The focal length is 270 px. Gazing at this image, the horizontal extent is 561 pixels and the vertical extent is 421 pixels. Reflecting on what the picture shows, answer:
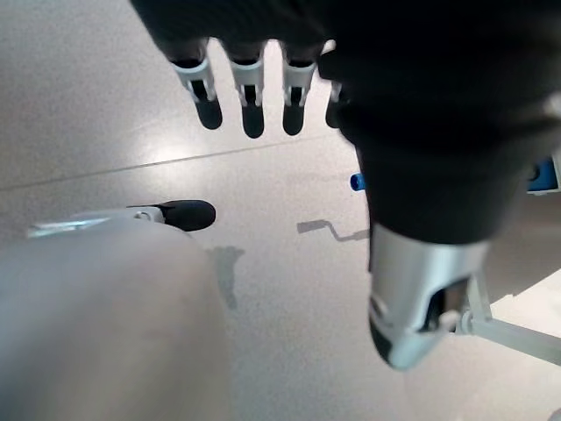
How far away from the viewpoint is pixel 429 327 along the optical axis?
7.8cm

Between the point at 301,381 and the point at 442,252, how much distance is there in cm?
66.0

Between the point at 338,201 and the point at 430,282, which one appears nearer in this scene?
the point at 430,282

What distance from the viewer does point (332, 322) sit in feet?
2.16

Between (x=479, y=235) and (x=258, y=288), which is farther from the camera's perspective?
(x=258, y=288)

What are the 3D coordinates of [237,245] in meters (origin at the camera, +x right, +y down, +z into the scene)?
(-0.108, 0.042, 0.611)

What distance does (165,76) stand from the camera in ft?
1.96

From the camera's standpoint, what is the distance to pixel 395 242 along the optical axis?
0.07 metres

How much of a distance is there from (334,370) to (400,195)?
2.247ft

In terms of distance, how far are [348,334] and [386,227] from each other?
2.171 ft

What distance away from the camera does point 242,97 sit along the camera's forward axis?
17.2 centimetres

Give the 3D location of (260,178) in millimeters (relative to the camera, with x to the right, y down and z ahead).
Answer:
(-60, -113, 639)

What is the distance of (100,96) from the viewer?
56.8 cm

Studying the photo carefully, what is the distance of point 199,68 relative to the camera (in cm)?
12.9

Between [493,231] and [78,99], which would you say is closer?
[493,231]

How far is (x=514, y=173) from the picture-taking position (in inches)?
2.21

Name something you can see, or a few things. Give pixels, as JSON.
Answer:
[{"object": "blue grip", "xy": [358, 181]}]

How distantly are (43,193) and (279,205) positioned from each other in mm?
470
